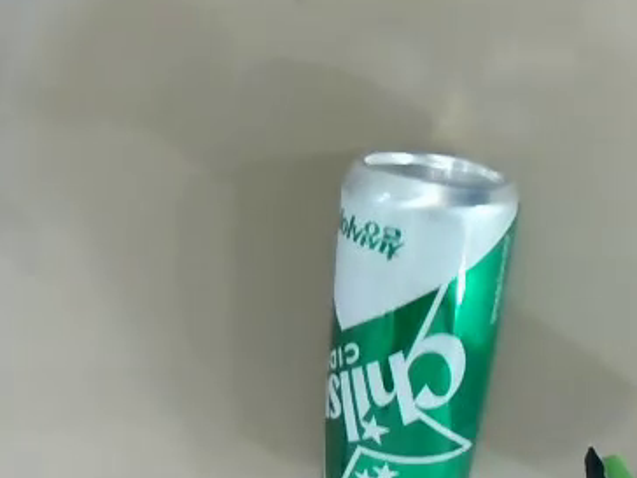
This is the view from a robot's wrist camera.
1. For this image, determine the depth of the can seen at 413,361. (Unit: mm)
174mm.
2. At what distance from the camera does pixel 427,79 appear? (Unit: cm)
19.7cm.
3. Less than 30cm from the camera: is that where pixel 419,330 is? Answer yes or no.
Yes.
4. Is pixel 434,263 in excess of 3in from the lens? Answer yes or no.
Yes.
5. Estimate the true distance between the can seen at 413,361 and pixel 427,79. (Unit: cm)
8.9cm.
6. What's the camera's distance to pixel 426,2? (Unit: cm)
18.9cm.
